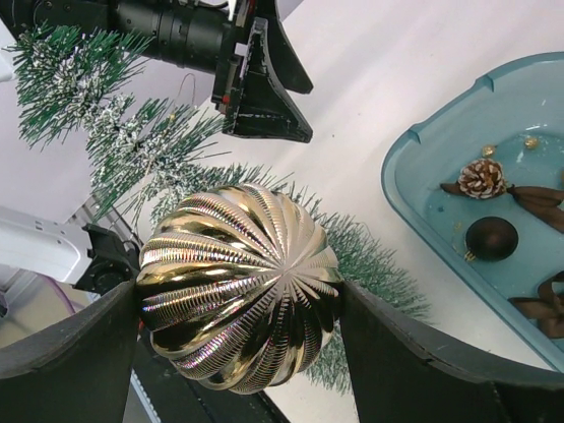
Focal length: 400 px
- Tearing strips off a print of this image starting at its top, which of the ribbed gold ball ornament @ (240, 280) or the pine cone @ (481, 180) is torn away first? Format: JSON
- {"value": "the pine cone"}
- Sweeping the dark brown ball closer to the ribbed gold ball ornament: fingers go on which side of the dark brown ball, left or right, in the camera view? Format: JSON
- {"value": "right"}
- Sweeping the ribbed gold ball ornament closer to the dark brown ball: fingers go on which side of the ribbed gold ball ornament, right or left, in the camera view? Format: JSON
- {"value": "left"}
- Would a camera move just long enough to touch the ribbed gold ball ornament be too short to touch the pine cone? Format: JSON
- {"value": "yes"}
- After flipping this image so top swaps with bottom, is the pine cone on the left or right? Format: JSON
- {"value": "right"}
